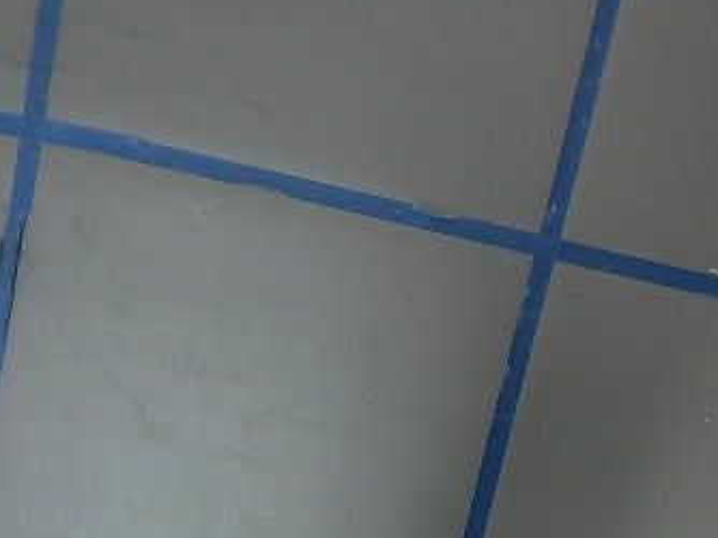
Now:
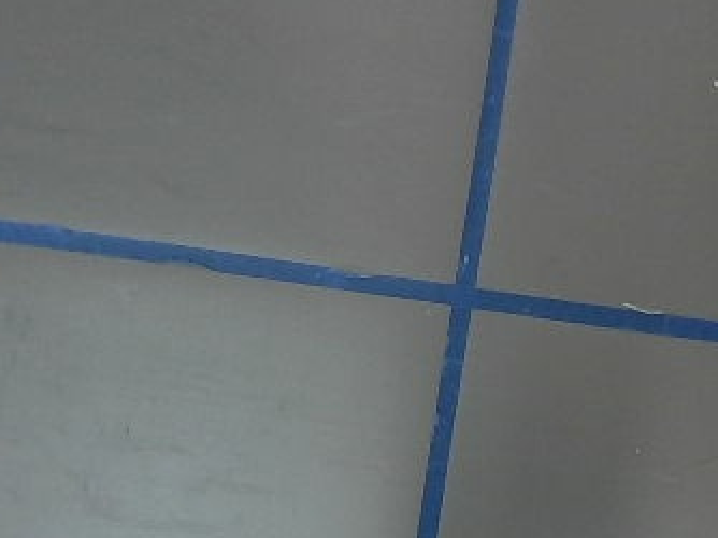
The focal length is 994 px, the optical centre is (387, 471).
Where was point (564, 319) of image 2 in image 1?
[647, 279]
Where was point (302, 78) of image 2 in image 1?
[402, 2]
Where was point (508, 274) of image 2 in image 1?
[595, 228]
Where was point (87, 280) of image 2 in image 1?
[160, 196]
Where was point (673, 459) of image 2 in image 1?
out of view
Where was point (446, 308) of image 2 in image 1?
[527, 258]
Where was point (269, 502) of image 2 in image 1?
[329, 441]
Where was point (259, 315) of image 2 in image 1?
[335, 248]
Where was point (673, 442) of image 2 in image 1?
out of view
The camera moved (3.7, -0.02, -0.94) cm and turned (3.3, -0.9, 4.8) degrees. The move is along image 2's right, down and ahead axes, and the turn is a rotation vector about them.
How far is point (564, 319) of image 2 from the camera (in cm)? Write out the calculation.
Match in image 1: (647, 279)
Lens distortion: small
With the camera's turn undone = (647, 279) rotated by (-3.3, 0.9, -4.8) degrees = (647, 316)
Shift in x = 647 - 564 = 83 px
Pixels from centre = 647 - 387 = 260 px
Depth = (focal length * move right - pixels from centre * move ahead) / shift = (994 * 3.7 - 260 * (-0.94)) / 83 = (3677.8 - (-244.4)) / 83 = 3922.2 / 83 = 47.3 cm
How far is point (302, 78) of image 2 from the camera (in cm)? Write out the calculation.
Match in image 1: (402, 2)
Lens distortion: small
With the camera's turn undone = (402, 2) rotated by (-3.3, 0.9, -4.8) degrees = (381, 70)
Shift in x = 381 - 302 = 79 px
Pixels from centre = 381 - 387 = -6 px
Depth = (focal length * move right - pixels from centre * move ahead) / shift = (994 * 3.7 - (-6) * (-0.94)) / 79 = (3677.8 - 5.64) / 79 = 3672.16 / 79 = 46.5 cm
